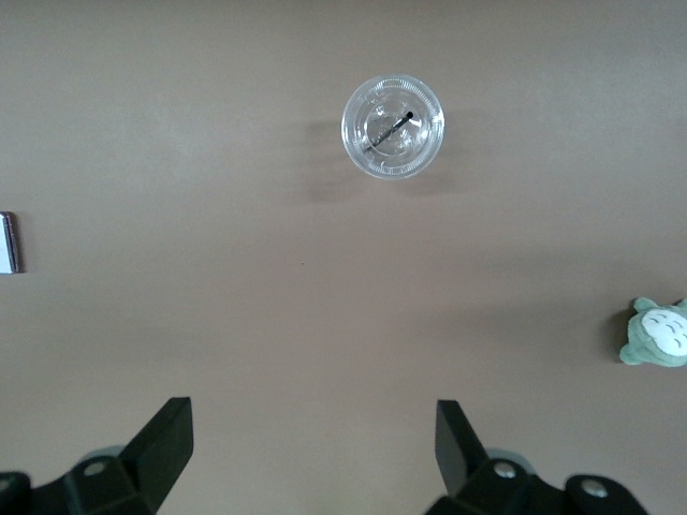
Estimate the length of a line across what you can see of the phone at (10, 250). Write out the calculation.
Real size ≈ 8.5 cm
Opposite edges: (10, 212), (10, 274)
Apparent size = 274 - 212 = 62 px
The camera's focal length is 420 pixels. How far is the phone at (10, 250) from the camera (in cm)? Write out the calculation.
Distance = focal length * real size / apparent size = 420 * 8.5 / 62 = 57.6 cm
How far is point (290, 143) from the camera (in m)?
0.540
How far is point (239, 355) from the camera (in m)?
0.602
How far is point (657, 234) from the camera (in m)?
0.549
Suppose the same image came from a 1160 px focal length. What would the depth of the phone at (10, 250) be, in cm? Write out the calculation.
Distance = focal length * real size / apparent size = 1160 * 8.5 / 62 = 159.0 cm
